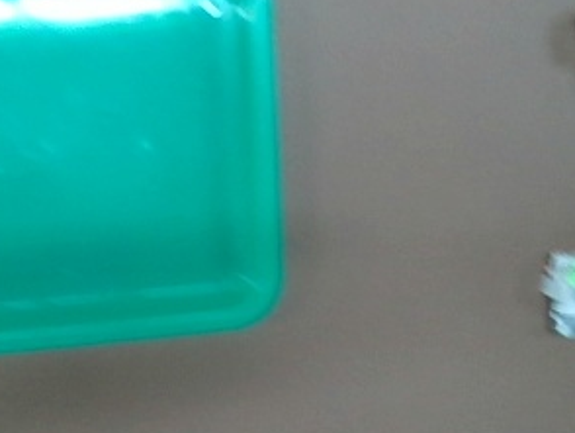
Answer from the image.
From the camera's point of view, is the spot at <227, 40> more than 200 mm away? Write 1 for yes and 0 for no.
1
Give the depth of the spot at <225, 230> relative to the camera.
~557 mm
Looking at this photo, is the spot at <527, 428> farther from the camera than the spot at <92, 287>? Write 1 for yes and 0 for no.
1
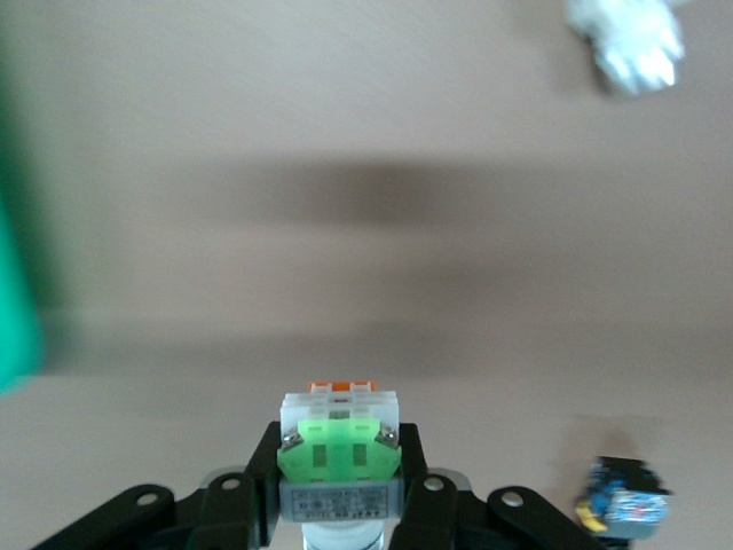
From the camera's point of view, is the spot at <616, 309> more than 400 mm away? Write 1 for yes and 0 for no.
0
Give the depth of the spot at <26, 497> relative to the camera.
~294 mm
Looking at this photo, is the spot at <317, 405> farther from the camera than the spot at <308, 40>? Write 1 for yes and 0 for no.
0
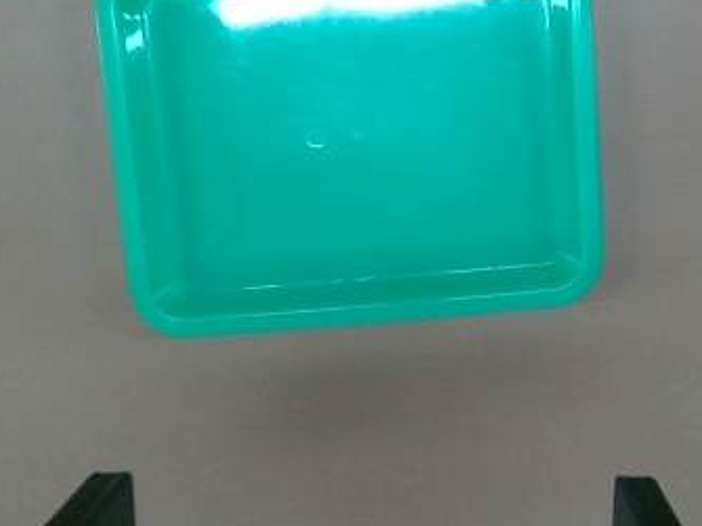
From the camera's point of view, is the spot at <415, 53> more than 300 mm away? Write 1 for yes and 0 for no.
1
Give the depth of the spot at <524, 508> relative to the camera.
~647 mm
